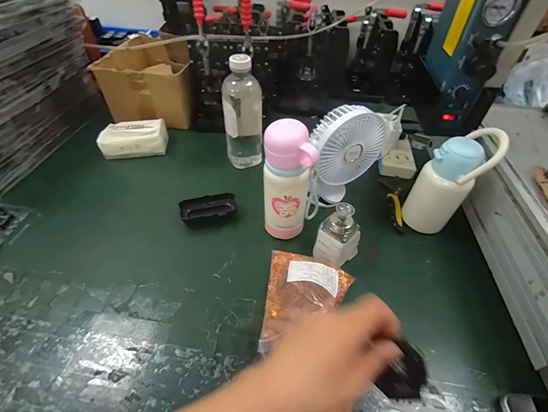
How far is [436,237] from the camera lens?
0.544 metres

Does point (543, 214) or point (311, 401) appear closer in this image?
point (311, 401)

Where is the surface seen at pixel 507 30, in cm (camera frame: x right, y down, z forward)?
(35.3, -26.5, 42.9)

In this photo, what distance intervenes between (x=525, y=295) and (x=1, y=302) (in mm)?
766

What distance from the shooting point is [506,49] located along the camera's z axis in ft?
1.535

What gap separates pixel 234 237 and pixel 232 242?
14 millimetres

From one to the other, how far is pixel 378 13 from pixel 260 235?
733 mm

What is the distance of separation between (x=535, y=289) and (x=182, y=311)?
1.618 ft

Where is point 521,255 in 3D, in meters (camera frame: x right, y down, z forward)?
(0.356, 0.072, 0.409)

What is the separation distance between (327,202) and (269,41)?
1.371 feet

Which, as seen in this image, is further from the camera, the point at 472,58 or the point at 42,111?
the point at 42,111

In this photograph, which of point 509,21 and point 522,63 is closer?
point 509,21

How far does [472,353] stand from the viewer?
409 mm

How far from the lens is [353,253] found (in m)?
0.491

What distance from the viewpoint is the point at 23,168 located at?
0.628 metres

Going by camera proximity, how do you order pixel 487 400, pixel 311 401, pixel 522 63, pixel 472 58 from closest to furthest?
pixel 311 401, pixel 487 400, pixel 472 58, pixel 522 63

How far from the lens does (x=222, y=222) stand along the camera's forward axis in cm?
56.2

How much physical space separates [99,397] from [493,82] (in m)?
0.762

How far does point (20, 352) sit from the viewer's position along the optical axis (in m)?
0.385

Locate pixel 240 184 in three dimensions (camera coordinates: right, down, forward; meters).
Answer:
(-0.075, -0.048, 0.635)

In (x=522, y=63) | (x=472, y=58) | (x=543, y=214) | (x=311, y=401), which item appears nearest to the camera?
(x=311, y=401)

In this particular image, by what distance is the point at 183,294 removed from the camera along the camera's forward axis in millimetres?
451

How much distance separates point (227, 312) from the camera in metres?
0.432
